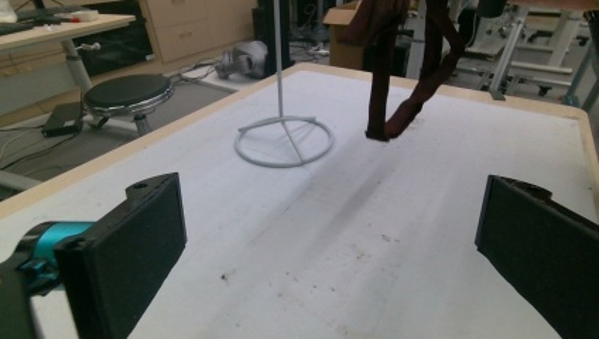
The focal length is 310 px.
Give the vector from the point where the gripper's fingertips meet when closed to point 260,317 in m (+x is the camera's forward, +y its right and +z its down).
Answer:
(0.110, -0.038, 0.101)

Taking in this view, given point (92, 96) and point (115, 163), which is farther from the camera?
point (92, 96)

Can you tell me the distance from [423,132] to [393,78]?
248 mm

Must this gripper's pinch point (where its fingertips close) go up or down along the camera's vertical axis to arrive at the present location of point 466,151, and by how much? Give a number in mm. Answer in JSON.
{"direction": "up", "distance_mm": 30}

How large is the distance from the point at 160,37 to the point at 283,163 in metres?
2.701

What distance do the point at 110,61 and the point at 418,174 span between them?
2.675m

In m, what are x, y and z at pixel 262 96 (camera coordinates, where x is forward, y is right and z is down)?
(0.565, -0.069, -0.134)

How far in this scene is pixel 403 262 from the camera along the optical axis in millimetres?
259

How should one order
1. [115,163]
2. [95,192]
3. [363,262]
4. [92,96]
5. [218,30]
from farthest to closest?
[218,30], [92,96], [115,163], [95,192], [363,262]

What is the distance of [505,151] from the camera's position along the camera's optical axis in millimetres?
397

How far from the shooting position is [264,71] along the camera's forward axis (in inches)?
94.08

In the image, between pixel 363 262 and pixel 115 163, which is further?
pixel 115 163

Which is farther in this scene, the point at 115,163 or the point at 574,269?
the point at 115,163

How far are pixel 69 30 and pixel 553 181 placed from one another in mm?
1585

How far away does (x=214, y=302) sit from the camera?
23.4 centimetres

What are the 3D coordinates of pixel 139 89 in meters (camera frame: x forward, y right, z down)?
(1.148, -0.604, -0.300)

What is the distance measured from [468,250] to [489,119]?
0.291 meters

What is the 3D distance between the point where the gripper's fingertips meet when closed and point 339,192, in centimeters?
22.6

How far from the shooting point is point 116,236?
57mm

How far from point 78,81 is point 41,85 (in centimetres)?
17.4

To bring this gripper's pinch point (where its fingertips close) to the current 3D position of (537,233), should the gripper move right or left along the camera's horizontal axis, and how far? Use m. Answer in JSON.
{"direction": "right", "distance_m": 0.045}

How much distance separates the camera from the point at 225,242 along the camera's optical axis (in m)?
0.283

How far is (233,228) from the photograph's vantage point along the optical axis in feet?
0.975

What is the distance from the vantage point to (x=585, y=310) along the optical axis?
0.059 m

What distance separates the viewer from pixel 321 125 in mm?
460

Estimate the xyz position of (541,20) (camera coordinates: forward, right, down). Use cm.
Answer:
(315.8, 251.2, -154.7)

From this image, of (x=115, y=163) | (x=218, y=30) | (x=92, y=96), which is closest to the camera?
(x=115, y=163)
